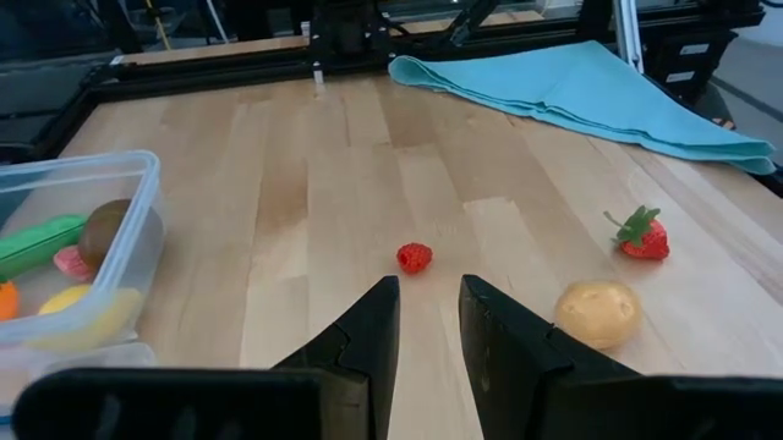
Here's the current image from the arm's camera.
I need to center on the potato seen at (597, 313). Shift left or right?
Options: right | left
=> right
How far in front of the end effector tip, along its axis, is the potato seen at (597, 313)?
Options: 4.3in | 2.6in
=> 4.3in
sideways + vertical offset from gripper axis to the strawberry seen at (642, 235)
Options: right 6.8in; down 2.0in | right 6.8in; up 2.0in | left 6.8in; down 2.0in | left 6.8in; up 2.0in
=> right 6.8in; down 2.0in
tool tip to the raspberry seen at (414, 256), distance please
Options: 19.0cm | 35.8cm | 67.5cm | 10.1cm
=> 19.0cm
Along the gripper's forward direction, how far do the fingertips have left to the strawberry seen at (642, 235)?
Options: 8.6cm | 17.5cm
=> 17.5cm
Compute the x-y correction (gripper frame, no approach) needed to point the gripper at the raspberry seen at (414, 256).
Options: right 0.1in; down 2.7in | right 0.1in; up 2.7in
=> right 0.1in; down 2.7in
